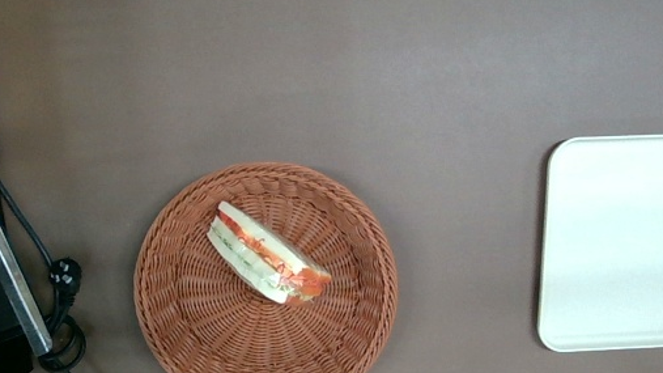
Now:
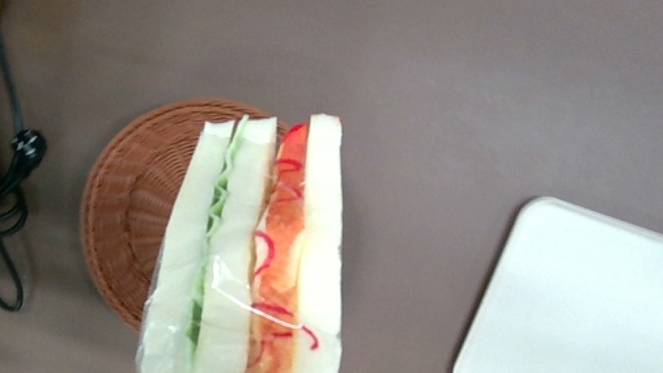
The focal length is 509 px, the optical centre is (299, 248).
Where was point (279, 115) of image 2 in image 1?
[288, 157]
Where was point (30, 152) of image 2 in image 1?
[69, 280]
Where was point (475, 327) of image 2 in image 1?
[544, 285]
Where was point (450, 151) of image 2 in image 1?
[461, 129]
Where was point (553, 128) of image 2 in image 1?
[551, 71]
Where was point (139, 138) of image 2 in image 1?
[168, 229]
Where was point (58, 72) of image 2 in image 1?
[66, 196]
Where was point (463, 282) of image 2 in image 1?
[517, 246]
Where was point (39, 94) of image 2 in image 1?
[56, 223]
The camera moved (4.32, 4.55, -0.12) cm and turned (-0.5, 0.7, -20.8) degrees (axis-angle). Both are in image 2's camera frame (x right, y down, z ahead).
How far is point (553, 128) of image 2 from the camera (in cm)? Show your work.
Match in image 1: (551, 71)
Lens distortion: small
Corrected for the turn = (551, 71) rotated by (0.5, -0.7, 20.8) degrees = (591, 167)
Disparity in y = 167 - 128 = 39 px
Pixels from centre = 167 - 248 = -81 px
Depth = (focal length · move down - pixels from centre · move ahead) / disparity = (509 · 4.55 - (-81) · (-0.12)) / 39 = (2315.95 - 9.72) / 39 = 2306.23 / 39 = 59.1 cm
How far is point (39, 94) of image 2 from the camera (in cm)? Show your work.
Match in image 1: (56, 223)
Lens distortion: small
Corrected for the turn = (56, 223) rotated by (0.5, -0.7, 20.8) degrees = (74, 132)
Disparity in y = 132 - 94 = 38 px
Pixels from centre = 132 - 248 = -116 px
Depth = (focal length · move down - pixels from centre · move ahead) / disparity = (509 · 4.55 - (-116) · (-0.12)) / 38 = (2315.95 - 13.92) / 38 = 2302.03 / 38 = 60.6 cm
